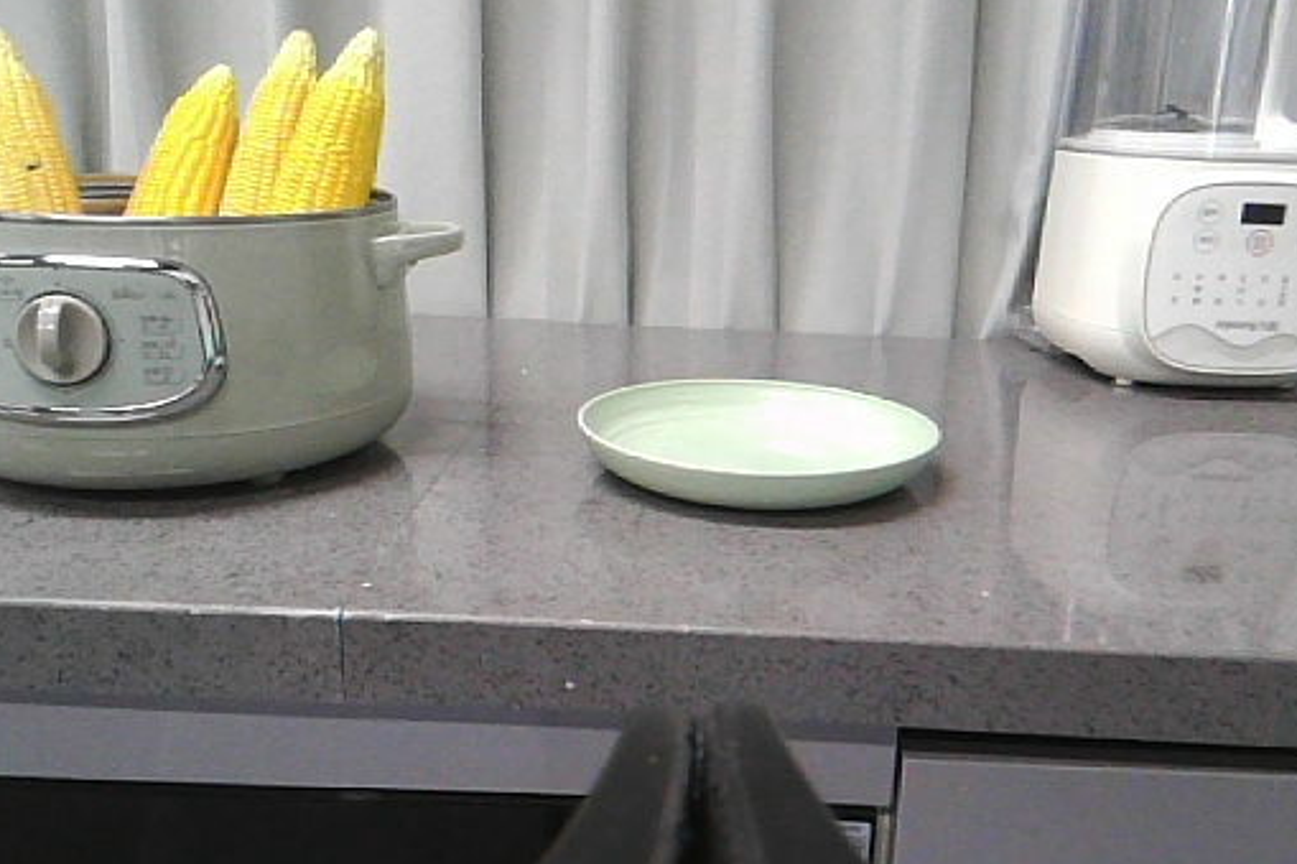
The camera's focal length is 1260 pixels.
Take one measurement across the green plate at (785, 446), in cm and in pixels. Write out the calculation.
True size ~ 18.0 cm
Edge pixels: (589, 446), (941, 446)
Size in pixels = 941 - 589 = 352 px
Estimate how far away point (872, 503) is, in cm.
65.2
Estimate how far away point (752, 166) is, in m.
1.052
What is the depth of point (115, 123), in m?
1.046
